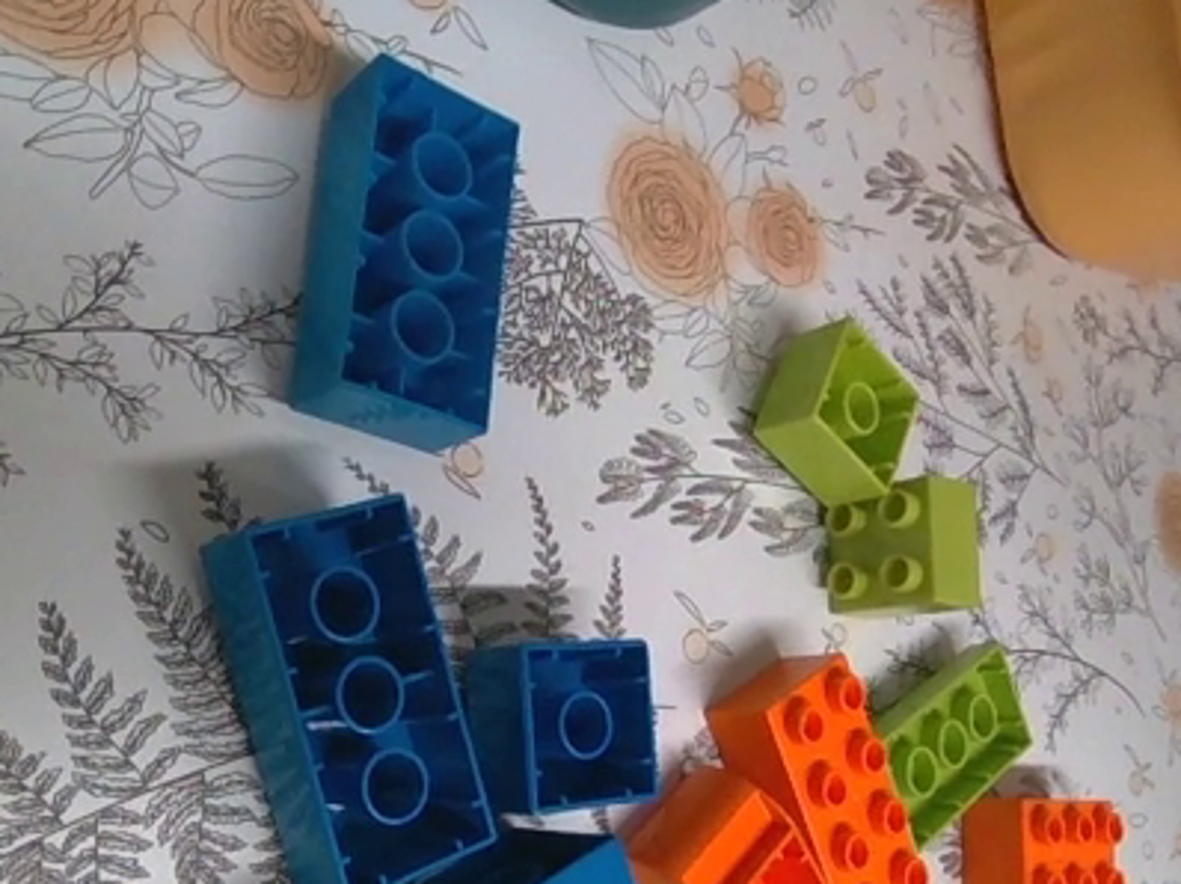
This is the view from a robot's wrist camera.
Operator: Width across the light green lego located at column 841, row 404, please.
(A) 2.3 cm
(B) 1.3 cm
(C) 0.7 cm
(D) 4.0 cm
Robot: (D) 4.0 cm
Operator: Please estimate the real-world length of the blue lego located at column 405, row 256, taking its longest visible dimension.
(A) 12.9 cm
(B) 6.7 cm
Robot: (B) 6.7 cm
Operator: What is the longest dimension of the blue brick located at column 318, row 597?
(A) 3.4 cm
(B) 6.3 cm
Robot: (B) 6.3 cm
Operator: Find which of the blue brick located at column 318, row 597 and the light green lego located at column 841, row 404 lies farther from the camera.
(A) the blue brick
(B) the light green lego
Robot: (B) the light green lego
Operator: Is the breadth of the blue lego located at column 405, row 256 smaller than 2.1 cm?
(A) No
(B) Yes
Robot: (A) No
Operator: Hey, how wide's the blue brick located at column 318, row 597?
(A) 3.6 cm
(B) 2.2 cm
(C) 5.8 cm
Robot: (A) 3.6 cm
